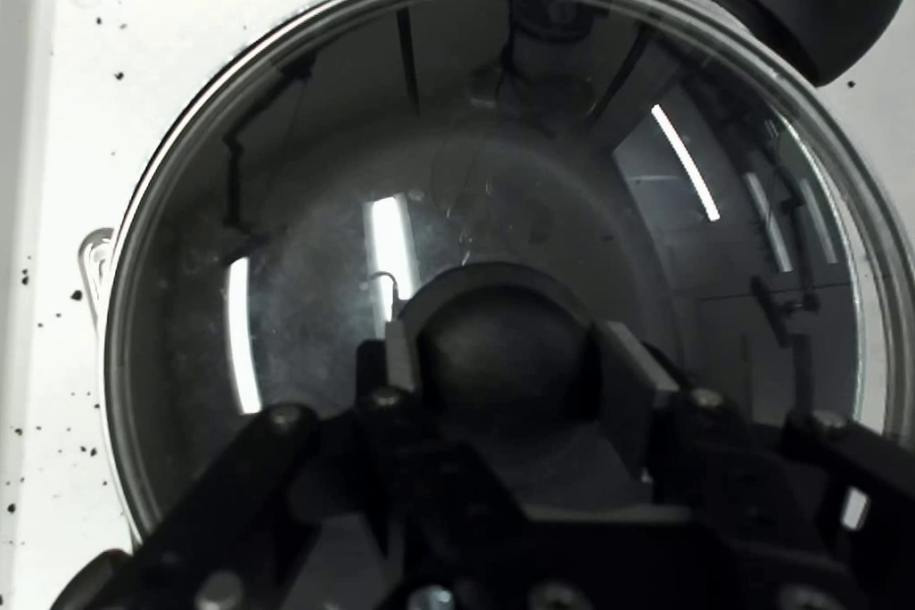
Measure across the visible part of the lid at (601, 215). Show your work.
Actual size ≈ 23.4 cm
Edges: (114, 273), (872, 183)
Size in pixels = sqrt((872 - 114)^2 + (273 - 183)^2) = 763 px
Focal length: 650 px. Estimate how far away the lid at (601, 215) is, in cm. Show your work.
Depth = focal length * actual size / size in pixels = 650 * 23.4 / 763 = 19.9 cm
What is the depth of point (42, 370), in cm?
34.1
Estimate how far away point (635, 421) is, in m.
0.141
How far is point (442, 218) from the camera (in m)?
0.215
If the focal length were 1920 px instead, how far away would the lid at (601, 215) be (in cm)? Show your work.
Depth = focal length * actual size / size in pixels = 1920 * 23.4 / 763 = 58.9 cm
